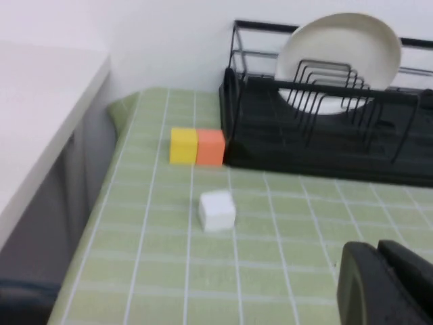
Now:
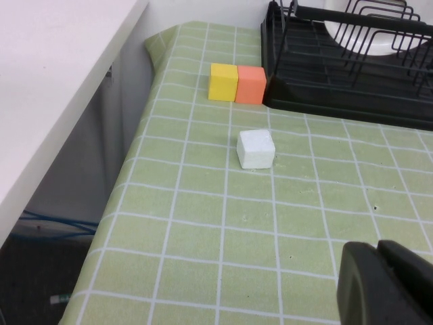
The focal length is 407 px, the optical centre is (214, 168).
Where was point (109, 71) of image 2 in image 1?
[72, 136]
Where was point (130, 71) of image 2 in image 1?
[94, 136]
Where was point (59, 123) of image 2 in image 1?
[16, 196]
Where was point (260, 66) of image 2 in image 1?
[220, 128]
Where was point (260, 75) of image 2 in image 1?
[219, 138]
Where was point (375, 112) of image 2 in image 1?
[329, 168]
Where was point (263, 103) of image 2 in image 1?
[223, 163]
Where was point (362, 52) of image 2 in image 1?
[313, 112]
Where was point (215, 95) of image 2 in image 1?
[176, 159]
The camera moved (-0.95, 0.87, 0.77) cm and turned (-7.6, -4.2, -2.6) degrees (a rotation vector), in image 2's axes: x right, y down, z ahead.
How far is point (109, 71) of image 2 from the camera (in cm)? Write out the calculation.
In image 1: (72, 136)
Lens distortion: small
Without the rotation = (72, 136) rotated by (7.6, 4.2, 2.6) degrees = (105, 76)
Parallax in y = 76 − 71 = 5 px, too small to triangulate
Estimated depth ≈ 74.5 cm
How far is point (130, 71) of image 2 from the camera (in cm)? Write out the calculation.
In image 1: (94, 136)
Lens distortion: small
Without the rotation = (94, 136) rotated by (7.6, 4.2, 2.6) degrees = (127, 77)
Parallax in y = 77 − 71 = 6 px, too small to triangulate
Estimated depth ≈ 79.7 cm
